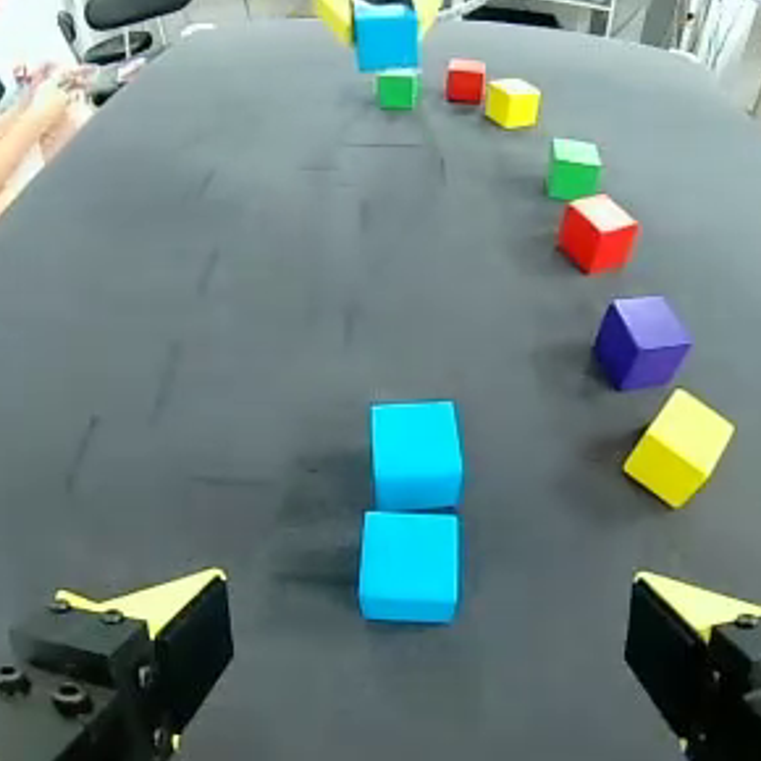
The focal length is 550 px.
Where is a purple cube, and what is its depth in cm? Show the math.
Position in the image: (644, 342)
Edges: (636, 297), (647, 386)
Span in pixels = √((647 − 636)² + (386 − 297)²) = 90 px
Actual span ≈ 4.1 cm
Distance = focal length × actual span ÷ span in pixels = 550 × 4.1 ÷ 90 = 25.1 cm
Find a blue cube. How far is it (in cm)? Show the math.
Position in the image: (410, 552)
Edges: (360, 565), (457, 570)
Span in pixels = √((457 − 360)² + (570 − 565)²) = 97 px
Actual span ≈ 3.1 cm
Distance = focal length × actual span ÷ span in pixels = 550 × 3.1 ÷ 97 = 17.6 cm
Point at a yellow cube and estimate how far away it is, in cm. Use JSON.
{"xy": [673, 460], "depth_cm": 19.8}
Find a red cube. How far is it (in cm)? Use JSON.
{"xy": [596, 229], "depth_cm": 27.9}
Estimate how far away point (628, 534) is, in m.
0.206
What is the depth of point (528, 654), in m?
0.176
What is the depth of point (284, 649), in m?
0.174
